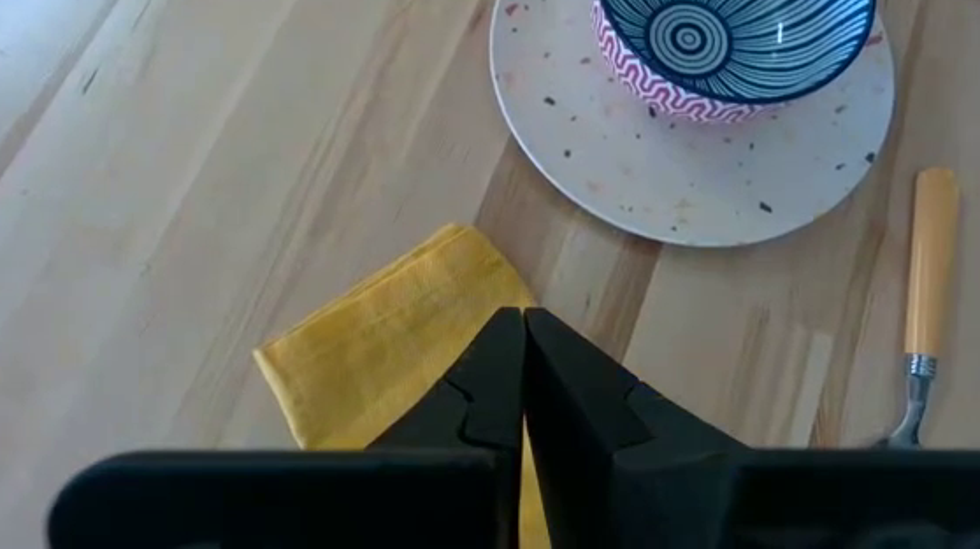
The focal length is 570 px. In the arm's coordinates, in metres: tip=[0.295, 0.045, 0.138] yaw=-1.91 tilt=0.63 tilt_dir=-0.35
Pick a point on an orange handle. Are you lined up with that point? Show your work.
Orange handle: at (938, 190)
Where the gripper would land if lowered vertically: (503, 376)
Offset right in the picture: about 0.216 m
Offset up in the picture: about 0.088 m
Picture right, in the arm's axes = (cos(yaw), sin(yaw)) = (cos(-1.91), sin(-1.91)) = (-0.333, -0.943)
Picture up, in the arm's axes = (-sin(yaw), cos(yaw)) = (0.943, -0.333)
Move = offset right * picture right + offset up * picture up = 0.216 * (-0.333, -0.943) + 0.088 * (0.943, -0.333) = (0.011, -0.233) m
Goal = tip + move = (0.295, 0.045) + (0.011, -0.233) = (0.306, -0.188) m
Distance to move = sqrt(0.011^2 + (-0.233)^2) = 0.233 m
Lined up (within 0.02 m)? 0.233 >= 0.02, so no
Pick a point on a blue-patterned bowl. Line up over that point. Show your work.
Blue-patterned bowl: at (735, 4)
Where the gripper would land if lowered vertically: (503, 376)
Offset right in the picture: about 0.120 m
Offset up in the picture: about 0.182 m
Picture right, in the arm's axes = (cos(yaw), sin(yaw)) = (cos(-1.91), sin(-1.91)) = (-0.333, -0.943)
Picture up, in the arm's axes = (-sin(yaw), cos(yaw)) = (0.943, -0.333)
Move = offset right * picture right + offset up * picture up = 0.120 * (-0.333, -0.943) + 0.182 * (0.943, -0.333) = (0.132, -0.174) m
Goal = tip + move = (0.295, 0.045) + (0.132, -0.174) = (0.427, -0.129) m
Distance to move = sqrt(0.132^2 + (-0.174)^2) = 0.218 m
Lined up before the move (within 0.02 m)? 0.218 >= 0.02, so no
